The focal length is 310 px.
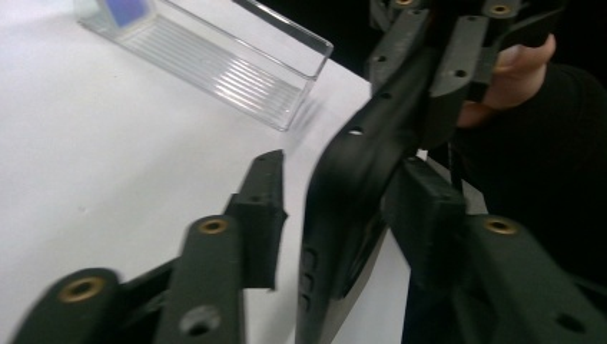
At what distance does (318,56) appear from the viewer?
0.376m

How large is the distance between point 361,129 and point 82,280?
72 mm

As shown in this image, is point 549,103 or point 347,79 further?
point 347,79

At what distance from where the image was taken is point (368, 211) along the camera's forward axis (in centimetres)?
8.3

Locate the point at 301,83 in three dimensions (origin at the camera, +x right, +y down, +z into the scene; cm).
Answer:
(-0.3, -11.9, 41.7)

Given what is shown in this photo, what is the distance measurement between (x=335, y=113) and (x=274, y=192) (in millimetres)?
337

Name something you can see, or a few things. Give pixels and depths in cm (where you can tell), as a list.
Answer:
- clear plastic stand (236, 65)
- black phone case (344, 194): 7.9 cm

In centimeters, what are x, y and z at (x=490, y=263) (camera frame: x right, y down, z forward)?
(3.6, 1.8, 6.0)

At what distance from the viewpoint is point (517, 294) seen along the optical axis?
5.2cm

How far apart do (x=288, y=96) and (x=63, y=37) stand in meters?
0.236

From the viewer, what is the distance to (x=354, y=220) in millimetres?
82

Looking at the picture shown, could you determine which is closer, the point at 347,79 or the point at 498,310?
the point at 498,310

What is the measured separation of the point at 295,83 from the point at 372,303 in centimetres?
28.3

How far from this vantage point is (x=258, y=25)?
46.7 centimetres

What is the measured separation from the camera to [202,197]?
0.253 meters

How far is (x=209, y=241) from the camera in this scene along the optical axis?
0.068 meters

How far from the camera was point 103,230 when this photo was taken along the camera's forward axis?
8.17 inches

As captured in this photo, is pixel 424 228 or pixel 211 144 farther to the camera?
pixel 211 144
